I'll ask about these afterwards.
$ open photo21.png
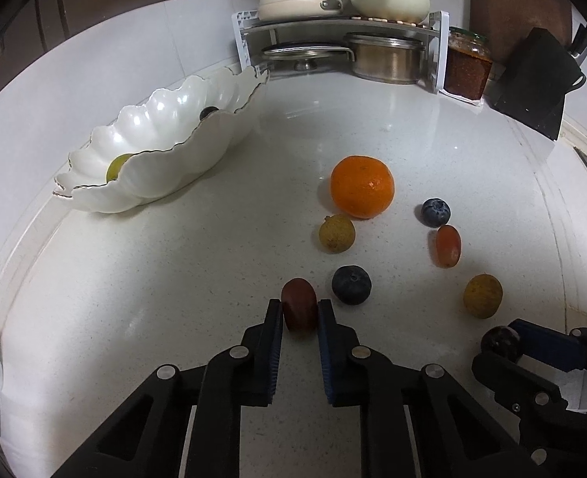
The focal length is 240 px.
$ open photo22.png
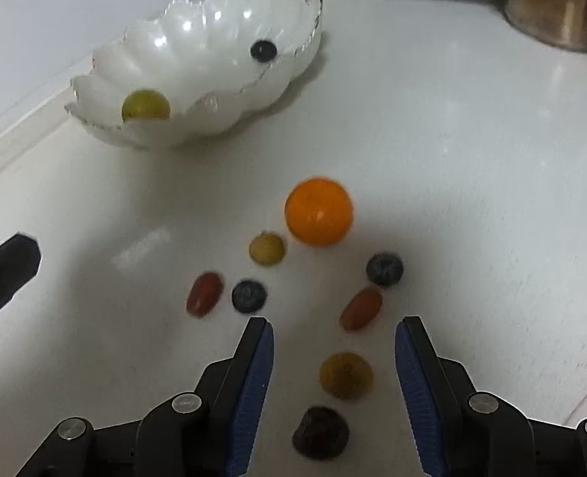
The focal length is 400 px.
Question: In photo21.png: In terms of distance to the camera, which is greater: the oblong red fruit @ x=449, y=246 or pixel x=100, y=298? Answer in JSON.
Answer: {"result": "pixel x=100, y=298"}

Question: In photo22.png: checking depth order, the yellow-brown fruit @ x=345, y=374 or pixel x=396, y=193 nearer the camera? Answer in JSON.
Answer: {"result": "yellow-brown fruit @ x=345, y=374"}

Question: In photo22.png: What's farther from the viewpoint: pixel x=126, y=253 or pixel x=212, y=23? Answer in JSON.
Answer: {"result": "pixel x=212, y=23"}

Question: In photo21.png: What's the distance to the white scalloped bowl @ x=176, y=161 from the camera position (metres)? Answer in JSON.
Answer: {"result_m": 0.162}

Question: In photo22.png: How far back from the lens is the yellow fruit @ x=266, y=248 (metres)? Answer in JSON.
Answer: {"result_m": 0.256}

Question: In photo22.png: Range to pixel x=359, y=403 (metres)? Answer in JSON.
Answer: {"result_m": 0.203}

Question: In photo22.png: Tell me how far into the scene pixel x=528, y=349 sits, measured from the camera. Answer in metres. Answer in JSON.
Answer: {"result_m": 0.194}

